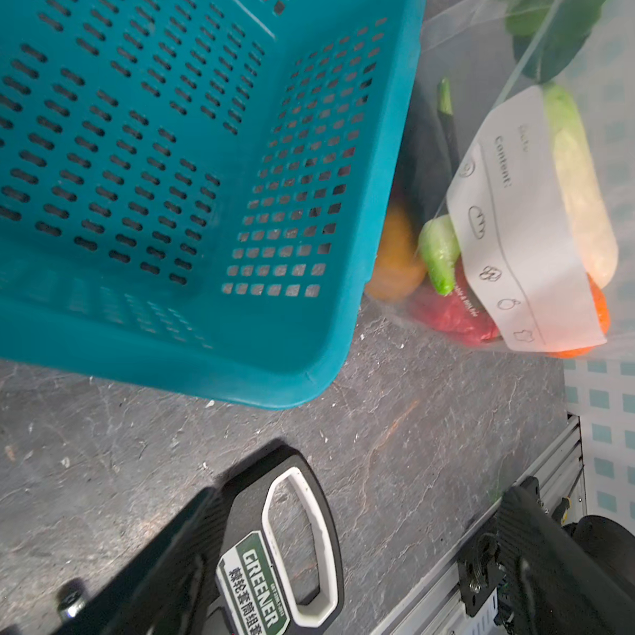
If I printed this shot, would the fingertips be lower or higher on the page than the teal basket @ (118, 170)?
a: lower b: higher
a
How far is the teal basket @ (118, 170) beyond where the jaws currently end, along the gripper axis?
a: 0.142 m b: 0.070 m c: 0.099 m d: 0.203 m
a
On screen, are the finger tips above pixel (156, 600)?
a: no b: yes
b
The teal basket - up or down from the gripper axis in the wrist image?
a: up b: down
a
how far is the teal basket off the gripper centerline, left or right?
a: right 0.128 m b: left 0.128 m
b
